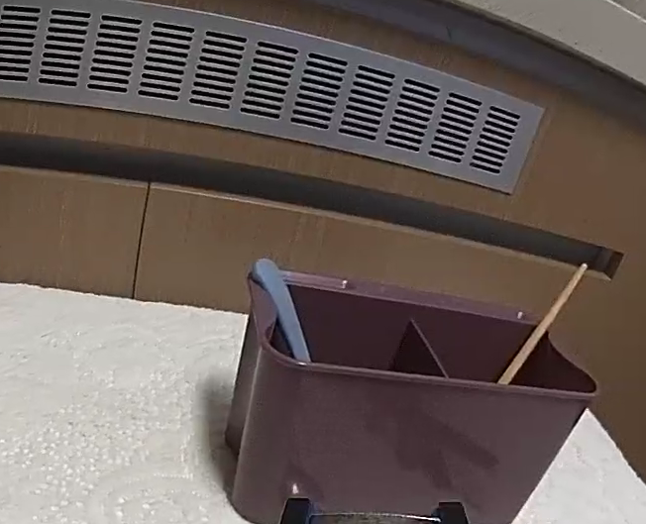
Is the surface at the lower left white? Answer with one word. Yes
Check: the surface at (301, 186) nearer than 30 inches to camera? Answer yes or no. yes
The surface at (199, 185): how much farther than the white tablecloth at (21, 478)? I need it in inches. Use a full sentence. From the viewpoint, the surface at (199, 185) is farther than the white tablecloth at (21, 478) by approximately 7.3 inches.
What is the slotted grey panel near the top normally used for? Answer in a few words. Letting air through
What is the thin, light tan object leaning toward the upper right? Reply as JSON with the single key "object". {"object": "wooden stick"}
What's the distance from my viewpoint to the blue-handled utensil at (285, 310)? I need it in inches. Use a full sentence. Measured from the camera, the blue-handled utensil at (285, 310) is 12.0 inches away.
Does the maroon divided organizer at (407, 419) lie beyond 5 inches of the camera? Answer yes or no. yes
